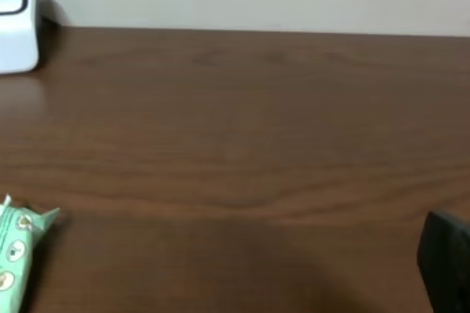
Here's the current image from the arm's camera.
Would lining up on the packet near 6,227 mean heading right?
(A) No
(B) Yes
Answer:
(A) No
Would the packet near 6,227 remain out ahead of the end effector after it moves 3 inches forward?
(A) No
(B) Yes
Answer:
(B) Yes
